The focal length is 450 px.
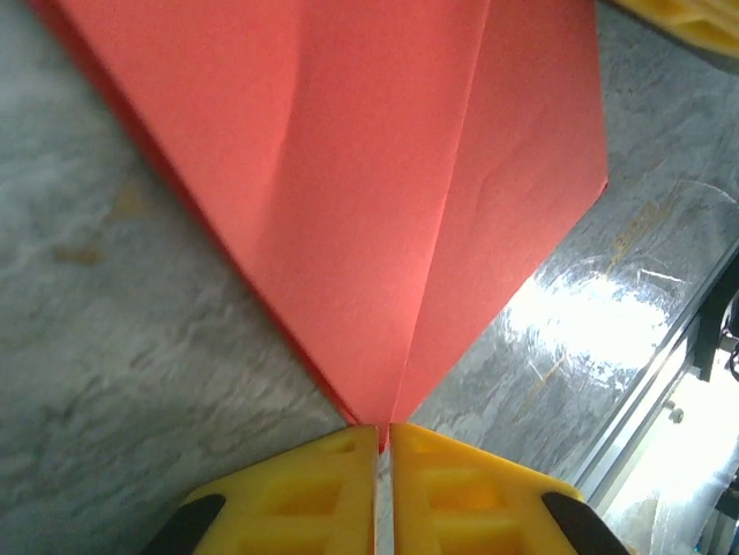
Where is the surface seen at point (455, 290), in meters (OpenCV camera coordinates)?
(0.017, 0.003, 0.098)

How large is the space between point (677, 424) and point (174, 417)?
0.33 meters

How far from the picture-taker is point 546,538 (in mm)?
53

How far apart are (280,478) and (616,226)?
0.412 ft

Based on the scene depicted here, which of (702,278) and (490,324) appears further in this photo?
(702,278)

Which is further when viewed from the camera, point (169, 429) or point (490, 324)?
point (490, 324)

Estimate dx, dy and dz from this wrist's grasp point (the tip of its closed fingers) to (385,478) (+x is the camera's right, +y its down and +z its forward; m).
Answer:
(0.001, 0.010, 0.009)

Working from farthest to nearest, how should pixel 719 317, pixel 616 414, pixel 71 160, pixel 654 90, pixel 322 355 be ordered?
pixel 719 317 → pixel 616 414 → pixel 654 90 → pixel 322 355 → pixel 71 160

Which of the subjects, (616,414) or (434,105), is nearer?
(434,105)

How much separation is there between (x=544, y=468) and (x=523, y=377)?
5.6 centimetres

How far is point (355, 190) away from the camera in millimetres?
73

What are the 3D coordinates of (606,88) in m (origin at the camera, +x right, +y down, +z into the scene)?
(0.059, -0.048, 0.114)

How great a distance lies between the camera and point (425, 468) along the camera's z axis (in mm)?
70

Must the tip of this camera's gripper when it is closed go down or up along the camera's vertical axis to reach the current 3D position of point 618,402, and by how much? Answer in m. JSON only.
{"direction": "down", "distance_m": 0.021}

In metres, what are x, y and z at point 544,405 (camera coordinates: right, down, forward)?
(0.055, 0.041, 0.147)

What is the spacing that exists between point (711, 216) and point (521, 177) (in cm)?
16.3

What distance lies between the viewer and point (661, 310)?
0.658 feet

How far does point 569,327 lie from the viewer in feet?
0.47

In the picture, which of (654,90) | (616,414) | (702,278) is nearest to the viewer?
(654,90)

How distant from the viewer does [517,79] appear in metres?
0.09

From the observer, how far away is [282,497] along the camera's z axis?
70 mm

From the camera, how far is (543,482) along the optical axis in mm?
65

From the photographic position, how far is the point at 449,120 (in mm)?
82

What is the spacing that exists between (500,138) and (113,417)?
8.3 cm

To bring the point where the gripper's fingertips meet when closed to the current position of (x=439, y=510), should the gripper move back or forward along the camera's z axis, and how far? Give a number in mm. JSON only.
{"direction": "back", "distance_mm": 33}

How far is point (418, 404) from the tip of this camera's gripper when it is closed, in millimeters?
14

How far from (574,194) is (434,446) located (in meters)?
0.08
